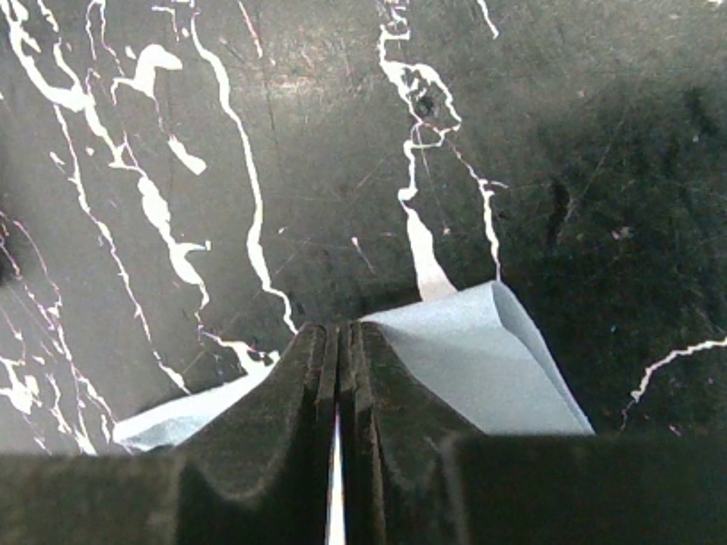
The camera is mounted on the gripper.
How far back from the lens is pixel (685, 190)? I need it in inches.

~4.2 in

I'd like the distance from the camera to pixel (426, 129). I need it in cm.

~12.6 cm

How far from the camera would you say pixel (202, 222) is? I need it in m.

~0.165 m

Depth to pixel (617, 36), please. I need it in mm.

~103 mm

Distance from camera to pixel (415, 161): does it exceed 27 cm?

No

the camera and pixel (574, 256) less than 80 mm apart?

No

